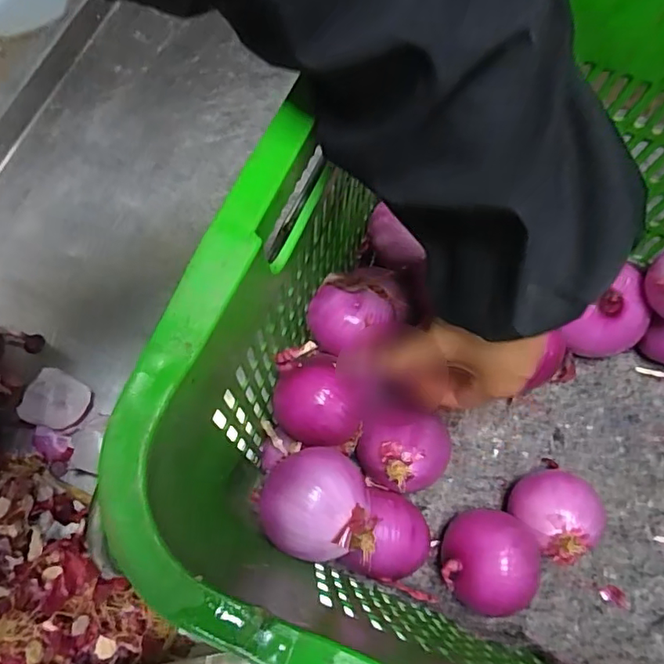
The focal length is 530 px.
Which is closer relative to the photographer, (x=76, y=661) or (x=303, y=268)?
(x=303, y=268)

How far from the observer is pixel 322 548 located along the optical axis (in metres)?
0.350

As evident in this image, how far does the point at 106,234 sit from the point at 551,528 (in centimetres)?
50.6

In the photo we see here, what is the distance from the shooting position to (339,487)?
0.359 meters

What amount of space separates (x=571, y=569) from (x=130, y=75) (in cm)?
67.3

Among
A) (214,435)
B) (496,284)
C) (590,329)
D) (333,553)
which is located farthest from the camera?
(590,329)

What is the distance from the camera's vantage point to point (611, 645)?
44.9 cm

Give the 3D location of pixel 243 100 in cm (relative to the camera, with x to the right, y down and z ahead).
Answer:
(-10.3, -26.0, 60.8)

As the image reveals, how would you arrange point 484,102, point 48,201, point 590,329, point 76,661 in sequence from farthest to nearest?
point 48,201
point 590,329
point 76,661
point 484,102

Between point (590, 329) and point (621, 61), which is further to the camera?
point (590, 329)

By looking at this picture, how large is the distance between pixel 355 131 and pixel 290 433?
0.742 ft

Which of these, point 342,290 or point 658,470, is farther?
point 658,470

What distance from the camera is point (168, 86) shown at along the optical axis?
60.4 centimetres

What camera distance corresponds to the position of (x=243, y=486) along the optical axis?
0.429 m

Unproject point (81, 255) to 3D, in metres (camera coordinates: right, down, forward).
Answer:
(-0.267, -0.080, 0.550)

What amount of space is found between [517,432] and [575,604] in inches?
5.88

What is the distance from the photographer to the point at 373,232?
1.671ft

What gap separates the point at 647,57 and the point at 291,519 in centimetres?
37.4

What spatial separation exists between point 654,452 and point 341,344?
311mm

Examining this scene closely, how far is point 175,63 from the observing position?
1.988ft

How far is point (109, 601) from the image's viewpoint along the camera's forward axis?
0.420m

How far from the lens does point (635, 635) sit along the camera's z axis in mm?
454

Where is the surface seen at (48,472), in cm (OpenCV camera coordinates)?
(-25.8, 12.7, 46.0)
